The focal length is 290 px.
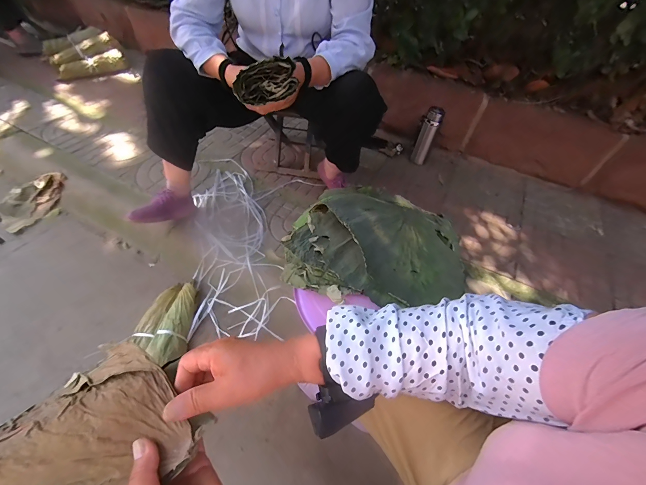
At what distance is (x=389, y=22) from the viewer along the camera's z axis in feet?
3.599

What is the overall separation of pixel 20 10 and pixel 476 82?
2.582 metres

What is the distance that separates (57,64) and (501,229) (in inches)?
89.50

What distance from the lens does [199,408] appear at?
286 millimetres

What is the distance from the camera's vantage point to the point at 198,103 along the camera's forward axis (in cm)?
82.0

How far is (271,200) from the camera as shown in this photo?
3.711ft

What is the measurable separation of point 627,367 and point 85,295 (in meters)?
1.260

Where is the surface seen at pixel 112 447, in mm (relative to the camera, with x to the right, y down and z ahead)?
(-204, 199, 279)

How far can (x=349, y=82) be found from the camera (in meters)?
0.774

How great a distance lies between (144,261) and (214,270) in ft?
0.945

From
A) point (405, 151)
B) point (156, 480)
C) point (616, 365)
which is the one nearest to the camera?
point (616, 365)

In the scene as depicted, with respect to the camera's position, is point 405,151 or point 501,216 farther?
point 405,151

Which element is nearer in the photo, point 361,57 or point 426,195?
point 361,57

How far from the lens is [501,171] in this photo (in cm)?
128.3

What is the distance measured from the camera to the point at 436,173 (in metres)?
1.240

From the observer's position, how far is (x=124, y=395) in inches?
12.21

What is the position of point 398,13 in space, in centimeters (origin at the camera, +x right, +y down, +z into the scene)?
(27.3, -83.2, 104.5)

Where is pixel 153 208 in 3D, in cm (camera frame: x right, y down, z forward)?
(-52.5, -10.4, 88.9)

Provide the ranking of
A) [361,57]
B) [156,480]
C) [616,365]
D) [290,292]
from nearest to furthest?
1. [616,365]
2. [156,480]
3. [361,57]
4. [290,292]

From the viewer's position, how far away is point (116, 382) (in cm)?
32.5

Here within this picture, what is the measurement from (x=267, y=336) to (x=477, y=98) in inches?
49.35

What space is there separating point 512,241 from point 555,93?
641 mm
